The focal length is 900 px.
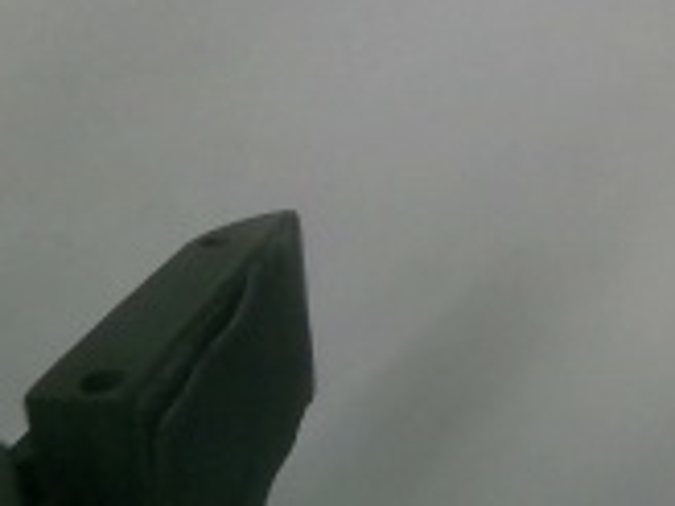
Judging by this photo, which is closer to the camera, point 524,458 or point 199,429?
point 199,429

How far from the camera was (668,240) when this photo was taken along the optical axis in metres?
0.159

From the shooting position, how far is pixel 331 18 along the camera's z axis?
0.175 metres

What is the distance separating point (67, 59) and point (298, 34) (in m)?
0.041

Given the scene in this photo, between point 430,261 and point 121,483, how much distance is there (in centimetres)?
9.7

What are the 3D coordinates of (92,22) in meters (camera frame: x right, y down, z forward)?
(-0.044, -0.043, 0.177)

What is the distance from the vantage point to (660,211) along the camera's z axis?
16.1 centimetres

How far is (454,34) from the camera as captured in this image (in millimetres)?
173

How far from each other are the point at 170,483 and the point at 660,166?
0.399ft

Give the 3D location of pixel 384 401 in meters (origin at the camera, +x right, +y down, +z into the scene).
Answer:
(0.009, 0.025, 0.155)

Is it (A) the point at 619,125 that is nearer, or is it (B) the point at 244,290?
(B) the point at 244,290

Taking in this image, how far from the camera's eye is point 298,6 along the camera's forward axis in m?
0.176

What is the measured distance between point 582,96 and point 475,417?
65 millimetres

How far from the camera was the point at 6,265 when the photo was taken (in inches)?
6.52

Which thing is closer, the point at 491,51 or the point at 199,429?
the point at 199,429

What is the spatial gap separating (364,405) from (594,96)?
73mm

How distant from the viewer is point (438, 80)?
0.171 metres

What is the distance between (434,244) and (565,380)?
0.034 m

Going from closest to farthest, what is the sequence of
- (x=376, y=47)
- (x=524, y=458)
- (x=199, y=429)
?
(x=199, y=429) < (x=524, y=458) < (x=376, y=47)

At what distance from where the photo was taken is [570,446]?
0.494 feet

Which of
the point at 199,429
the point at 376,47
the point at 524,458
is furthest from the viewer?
the point at 376,47

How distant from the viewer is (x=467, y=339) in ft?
0.515

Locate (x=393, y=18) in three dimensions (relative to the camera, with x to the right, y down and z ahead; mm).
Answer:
(11, -46, 175)
